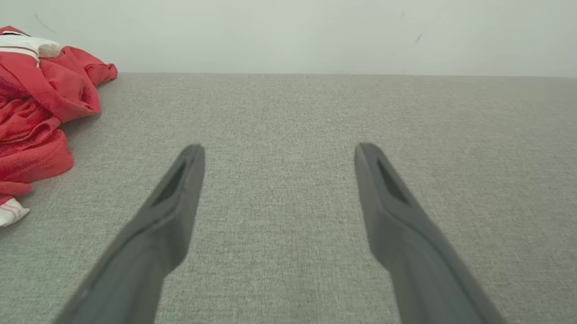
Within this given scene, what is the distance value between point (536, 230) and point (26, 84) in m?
0.36

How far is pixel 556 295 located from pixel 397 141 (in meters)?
0.15

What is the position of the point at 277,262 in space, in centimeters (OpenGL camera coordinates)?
(-0.6, -5.7, -21.2)

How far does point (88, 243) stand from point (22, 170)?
81mm

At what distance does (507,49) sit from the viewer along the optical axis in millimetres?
594

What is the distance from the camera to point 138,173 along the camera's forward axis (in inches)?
10.48

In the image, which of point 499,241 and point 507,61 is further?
point 507,61

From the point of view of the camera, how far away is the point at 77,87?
1.002 ft

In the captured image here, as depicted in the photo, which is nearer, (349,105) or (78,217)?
(78,217)

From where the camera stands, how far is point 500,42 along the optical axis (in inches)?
23.13

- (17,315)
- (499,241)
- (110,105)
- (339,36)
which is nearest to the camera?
(17,315)

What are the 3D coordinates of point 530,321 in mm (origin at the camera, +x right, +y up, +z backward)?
(124, -82, -193)

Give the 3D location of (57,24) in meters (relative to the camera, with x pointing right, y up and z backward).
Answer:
(-0.352, 0.210, -0.537)

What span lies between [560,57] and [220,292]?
0.68m

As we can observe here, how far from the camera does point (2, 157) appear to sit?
235mm

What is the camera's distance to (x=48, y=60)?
0.31 meters

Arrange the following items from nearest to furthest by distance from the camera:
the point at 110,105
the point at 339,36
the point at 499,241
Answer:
the point at 499,241
the point at 110,105
the point at 339,36

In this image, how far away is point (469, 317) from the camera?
0.207ft

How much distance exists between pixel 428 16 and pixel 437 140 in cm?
33.5

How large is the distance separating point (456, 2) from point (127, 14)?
49.4 centimetres

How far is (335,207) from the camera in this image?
0.24m

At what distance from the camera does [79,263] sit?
208 mm
